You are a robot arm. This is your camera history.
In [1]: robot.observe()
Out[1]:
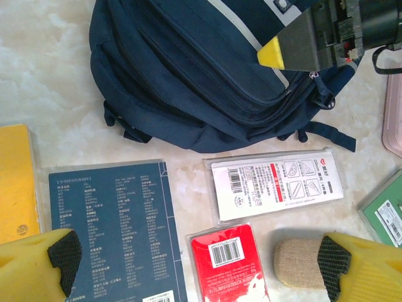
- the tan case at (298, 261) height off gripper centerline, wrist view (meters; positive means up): -0.194
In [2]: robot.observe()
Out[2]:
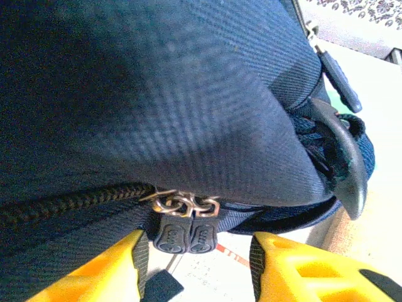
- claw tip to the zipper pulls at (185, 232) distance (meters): 0.009
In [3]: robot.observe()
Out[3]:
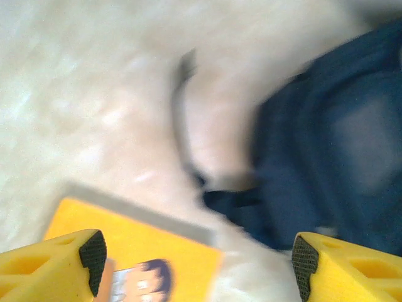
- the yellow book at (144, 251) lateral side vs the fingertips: left
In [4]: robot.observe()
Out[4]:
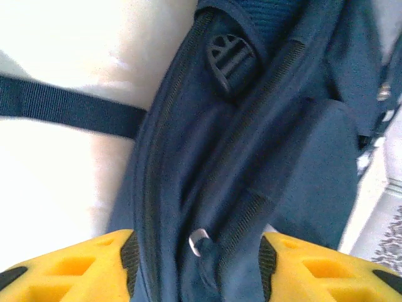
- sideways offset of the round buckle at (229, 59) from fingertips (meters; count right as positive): 0.020
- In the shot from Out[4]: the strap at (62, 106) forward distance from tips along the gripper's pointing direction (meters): 0.093
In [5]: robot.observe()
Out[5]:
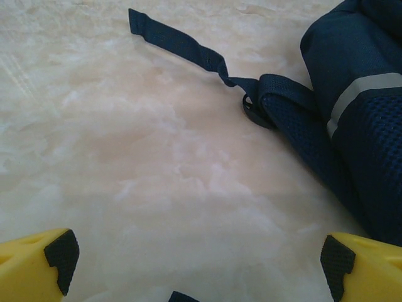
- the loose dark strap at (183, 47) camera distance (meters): 0.237
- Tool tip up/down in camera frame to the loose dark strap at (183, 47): up
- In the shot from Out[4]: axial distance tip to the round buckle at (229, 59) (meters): 0.104
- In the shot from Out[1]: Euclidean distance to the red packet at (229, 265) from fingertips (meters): 0.234
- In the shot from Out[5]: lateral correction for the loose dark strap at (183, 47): left
